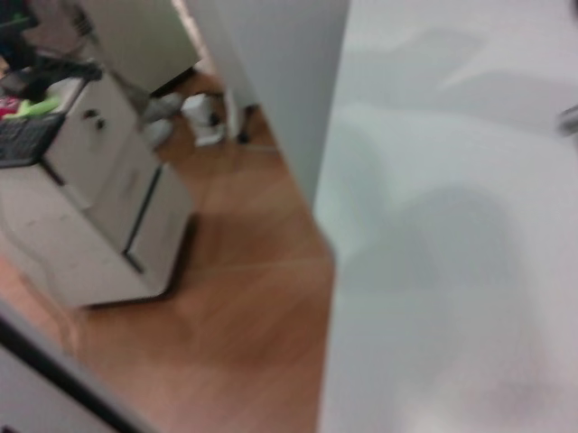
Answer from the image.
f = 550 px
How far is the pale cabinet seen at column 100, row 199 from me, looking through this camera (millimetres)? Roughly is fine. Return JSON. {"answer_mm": 1196}
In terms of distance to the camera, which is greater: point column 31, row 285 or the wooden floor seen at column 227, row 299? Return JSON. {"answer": "point column 31, row 285"}
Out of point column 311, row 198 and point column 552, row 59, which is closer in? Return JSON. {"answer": "point column 552, row 59"}
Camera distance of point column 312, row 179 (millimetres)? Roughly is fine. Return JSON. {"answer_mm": 867}
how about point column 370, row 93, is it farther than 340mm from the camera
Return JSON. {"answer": true}
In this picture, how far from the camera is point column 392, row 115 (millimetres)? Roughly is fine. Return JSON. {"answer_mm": 482}
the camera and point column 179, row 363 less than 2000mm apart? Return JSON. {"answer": true}
